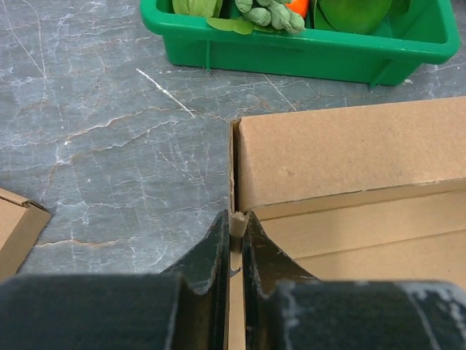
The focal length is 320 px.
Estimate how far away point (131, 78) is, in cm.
27.3
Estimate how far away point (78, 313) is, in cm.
3.1
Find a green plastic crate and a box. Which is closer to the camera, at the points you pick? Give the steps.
Green plastic crate: pixel (383, 53), depth ≈ 24.0 cm
Box: pixel (419, 225), depth ≈ 21.7 cm
Depths: 21.7 < 24.0
Closer to the camera: box
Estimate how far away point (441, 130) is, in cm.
9.4
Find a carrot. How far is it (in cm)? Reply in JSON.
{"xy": [298, 5], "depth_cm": 27.4}
